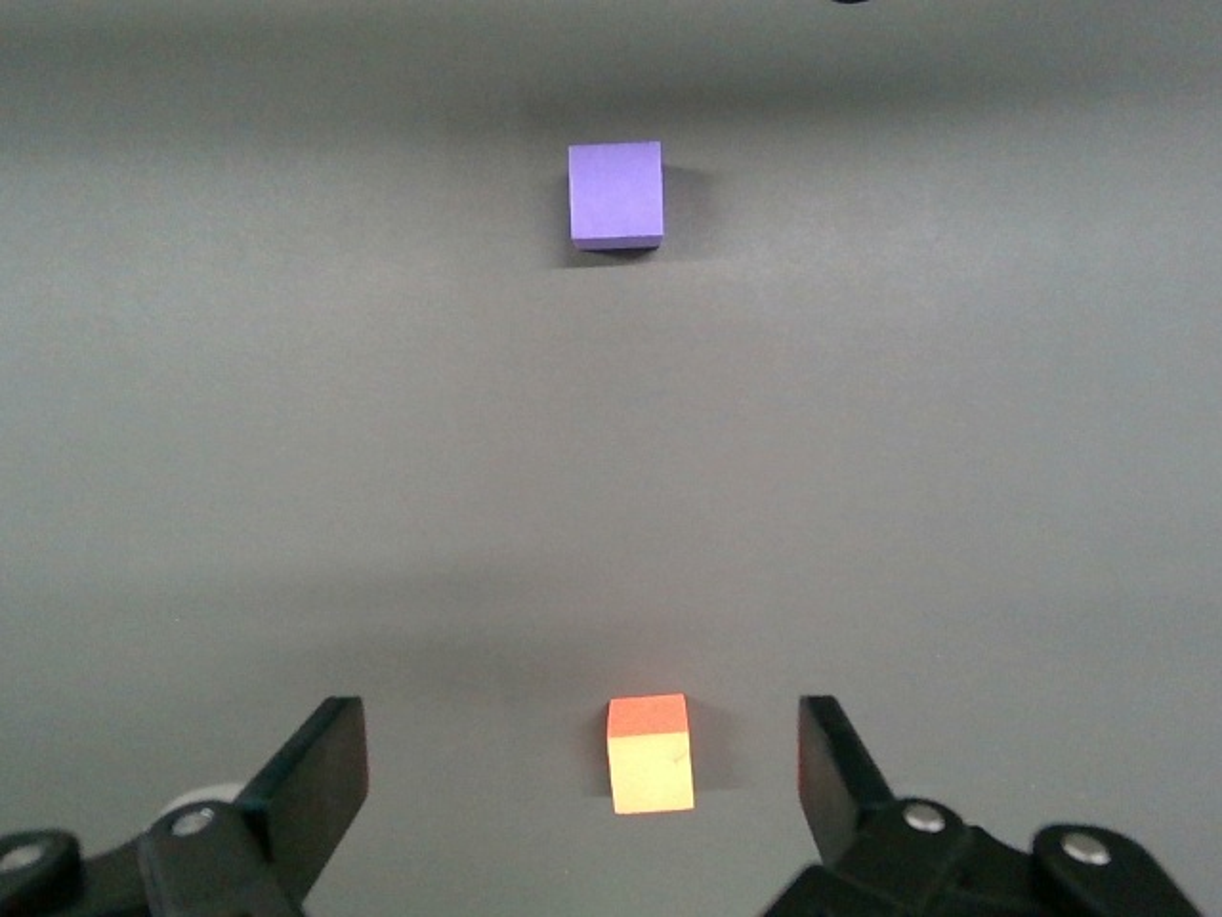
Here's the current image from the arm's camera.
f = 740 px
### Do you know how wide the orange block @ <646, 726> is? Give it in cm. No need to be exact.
About 6 centimeters.

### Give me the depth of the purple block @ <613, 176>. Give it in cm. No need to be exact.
About 49 centimeters.

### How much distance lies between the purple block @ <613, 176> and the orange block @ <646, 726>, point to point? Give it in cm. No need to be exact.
About 39 centimeters.

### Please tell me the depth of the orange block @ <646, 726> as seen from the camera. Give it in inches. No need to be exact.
About 22 inches.

